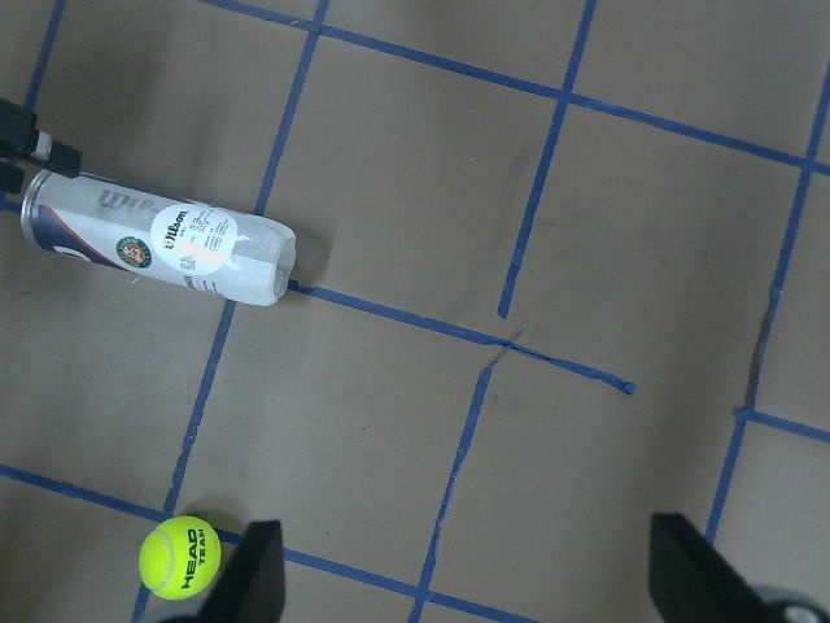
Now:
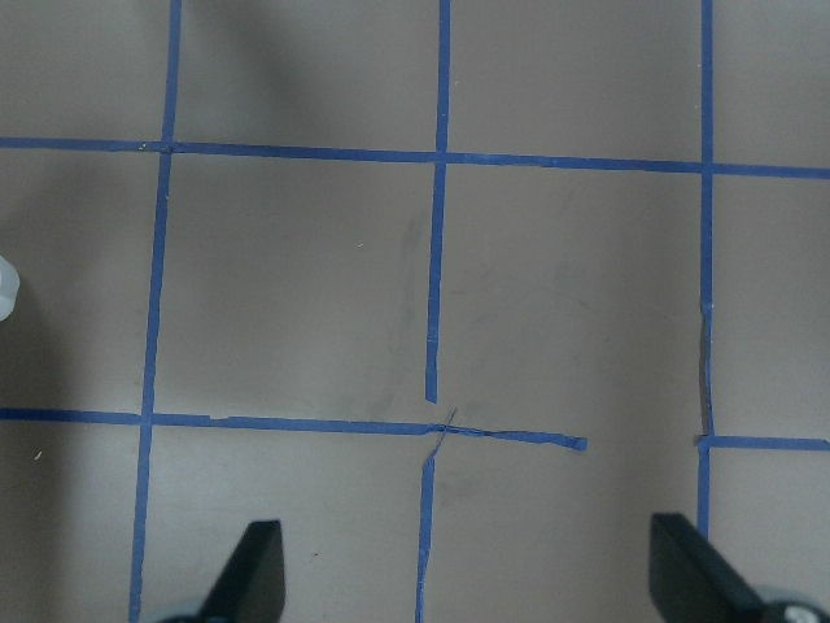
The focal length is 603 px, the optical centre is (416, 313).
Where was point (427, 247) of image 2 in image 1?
[532, 175]
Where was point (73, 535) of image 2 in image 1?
[151, 359]
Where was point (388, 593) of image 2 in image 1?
[421, 480]
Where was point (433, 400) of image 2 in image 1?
[504, 316]
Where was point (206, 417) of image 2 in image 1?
[295, 282]
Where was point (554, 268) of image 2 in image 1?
[644, 222]
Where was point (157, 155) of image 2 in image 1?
[306, 33]
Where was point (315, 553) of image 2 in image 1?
[364, 428]
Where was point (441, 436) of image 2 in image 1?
[503, 350]
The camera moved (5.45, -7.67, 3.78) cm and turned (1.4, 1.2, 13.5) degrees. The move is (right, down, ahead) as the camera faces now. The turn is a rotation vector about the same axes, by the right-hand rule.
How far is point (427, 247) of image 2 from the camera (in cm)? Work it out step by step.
Match in image 1: (532, 175)
Lens distortion: small
Corrected for the turn = (532, 175) rotated by (-1.4, -1.2, -13.5) degrees = (485, 169)
Shift in y = 169 - 247 = -78 px
Pixels from centre = 169 - 313 = -144 px
Depth = (focal length × move down - pixels from centre × move ahead) / shift = (603 × (-7.67) - (-144) × 3.78) / (-78) = (-4625.01 - (-544.32)) / (-78) = -4080.69 / (-78) = 52.3 cm
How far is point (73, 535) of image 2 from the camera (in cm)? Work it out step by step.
Match in image 1: (151, 359)
Lens distortion: small
Corrected for the turn = (151, 359) rotated by (-1.4, -1.2, -13.5) degrees = (155, 437)
Shift in y = 437 - 535 = -98 px
Pixels from centre = 437 - 313 = 124 px
Depth = (focal length × move down - pixels from centre × move ahead) / shift = (603 × (-7.67) - 124 × 3.78) / (-98) = (-4625.01 - 468.72) / (-98) = -5093.73 / (-98) = 52.0 cm
